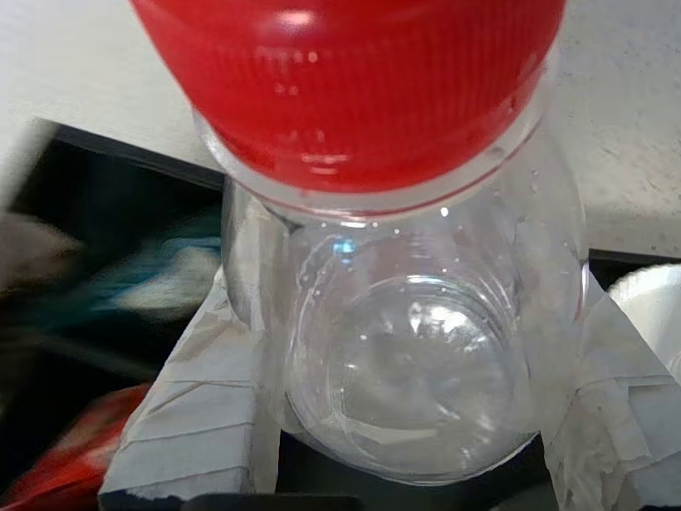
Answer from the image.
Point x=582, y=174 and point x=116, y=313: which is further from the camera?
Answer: point x=582, y=174
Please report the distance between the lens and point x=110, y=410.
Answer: roughly 17.6 centimetres
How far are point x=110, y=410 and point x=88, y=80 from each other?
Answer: roughly 26.0 centimetres
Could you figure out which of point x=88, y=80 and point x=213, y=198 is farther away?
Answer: point x=88, y=80
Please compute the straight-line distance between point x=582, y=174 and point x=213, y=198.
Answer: roughly 17.5 centimetres
